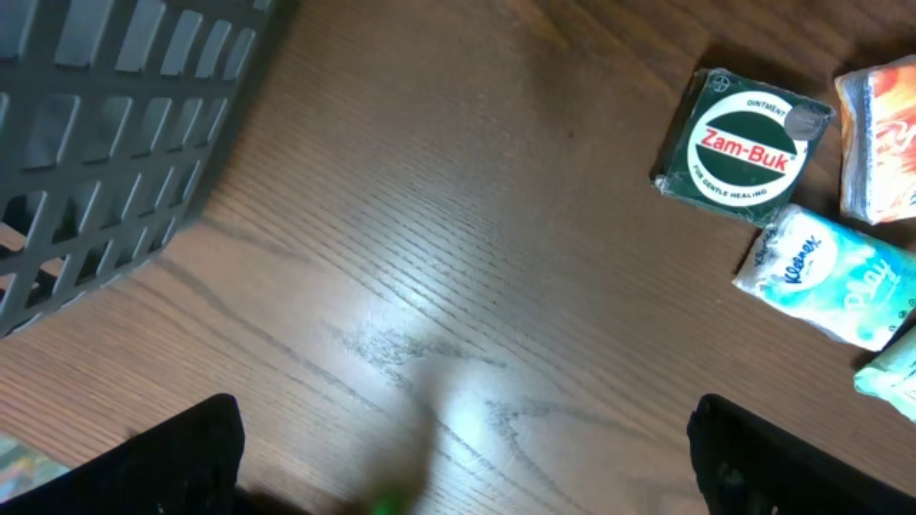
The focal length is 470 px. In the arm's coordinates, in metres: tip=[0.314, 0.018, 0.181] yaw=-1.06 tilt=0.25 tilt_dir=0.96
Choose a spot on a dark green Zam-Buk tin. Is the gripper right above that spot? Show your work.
Dark green Zam-Buk tin: pixel (749, 128)
Going straight down, the gripper lands at: (494, 240)
Gap right in the picture: about 0.124 m
Gap up in the picture: about 0.067 m
Picture right, in the arm's axes = (cos(yaw), sin(yaw)) = (cos(-1.06), sin(-1.06)) = (0.489, -0.872)
Picture up, in the arm's axes = (-sin(yaw), cos(yaw)) = (0.872, 0.489)
Move = gap right * picture right + gap up * picture up = 0.124 * (0.489, -0.872) + 0.067 * (0.872, 0.489) = (0.119, -0.075) m
Goal = tip + move = (0.314, 0.018) + (0.119, -0.075) = (0.433, -0.057) m
Length of the move = sqrt(0.119^2 + (-0.075)^2) = 0.141 m
Lined up (within 0.02 m)? 0.141 >= 0.02, so no
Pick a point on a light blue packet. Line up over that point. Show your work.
Light blue packet: pixel (827, 273)
Going straight down, the gripper lands at: (494, 240)
Gap right in the picture: about 0.170 m
Gap up in the picture: about -0.005 m
Picture right, in the arm's axes = (cos(yaw), sin(yaw)) = (cos(-1.06), sin(-1.06)) = (0.489, -0.872)
Picture up, in the arm's axes = (-sin(yaw), cos(yaw)) = (0.872, 0.489)
Move = gap right * picture right + gap up * picture up = 0.170 * (0.489, -0.872) + (-0.005) * (0.872, 0.489) = (0.079, -0.151) m
Goal = tip + move = (0.314, 0.018) + (0.079, -0.151) = (0.393, -0.133) m
Length of the move = sqrt(0.079^2 + (-0.151)^2) = 0.170 m
Lined up to begin with (within 0.02 m)? 0.170 >= 0.02, so no
